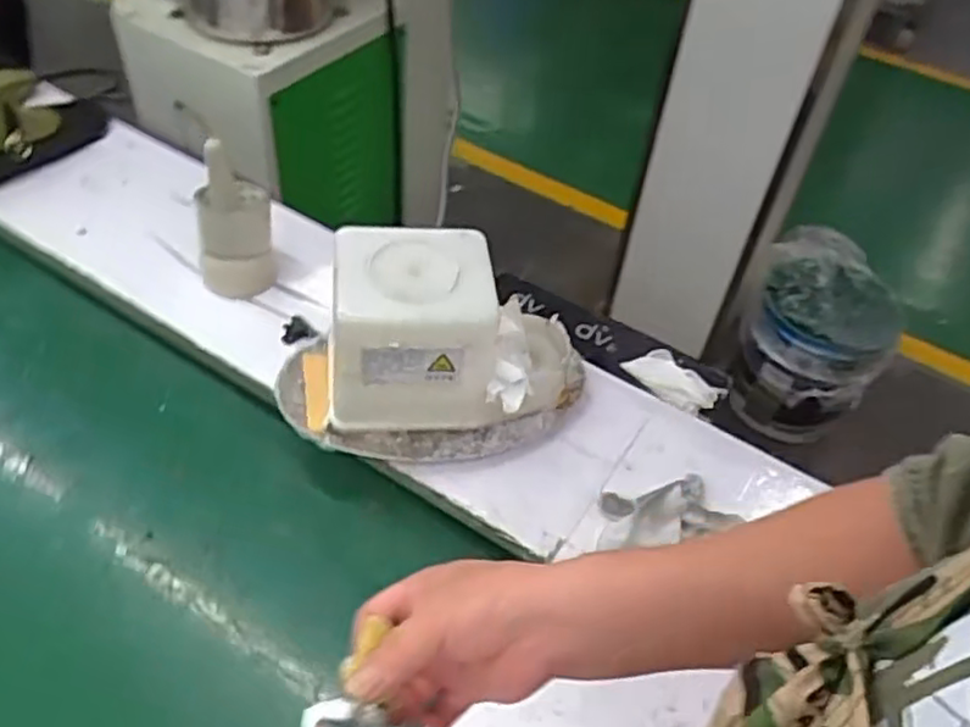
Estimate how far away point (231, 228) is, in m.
0.896
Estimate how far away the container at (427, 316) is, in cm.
80.9
